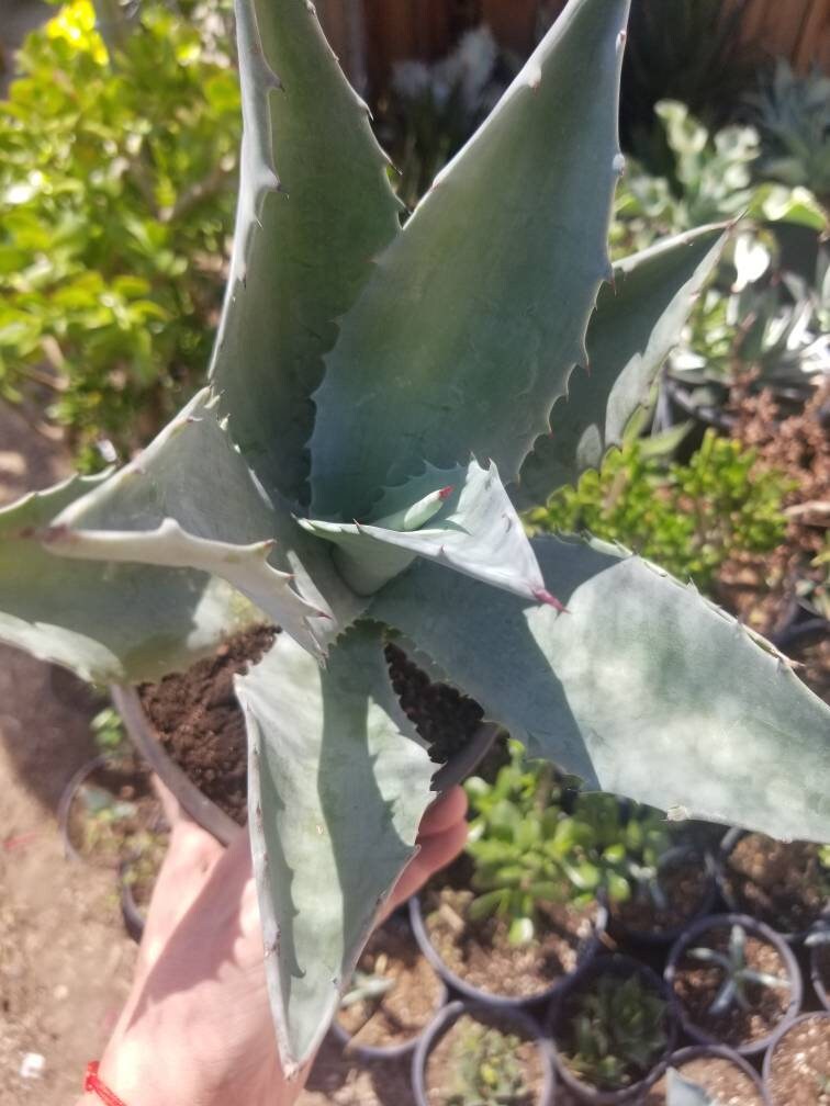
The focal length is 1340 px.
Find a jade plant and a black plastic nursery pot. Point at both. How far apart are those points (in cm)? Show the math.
Jade plant: at (516, 845), depth: about 97.9 cm
Black plastic nursery pot: at (496, 996), depth: about 102.2 cm
Difference across the image: about 12.5 cm
Depth difference = 102.2 - 97.9 = 4.3 cm
Distance = sqrt(difference across the image^2 + depth difference^2) = sqrt(12.5^2 + 4.3^2) = 13.2 cm
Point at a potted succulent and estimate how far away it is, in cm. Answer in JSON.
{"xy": [511, 895], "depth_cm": 97.9}
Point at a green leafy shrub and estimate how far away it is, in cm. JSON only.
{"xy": [676, 506], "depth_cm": 109.7}
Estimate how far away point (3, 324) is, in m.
0.895
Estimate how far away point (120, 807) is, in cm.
111.9
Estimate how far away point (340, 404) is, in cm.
75.6
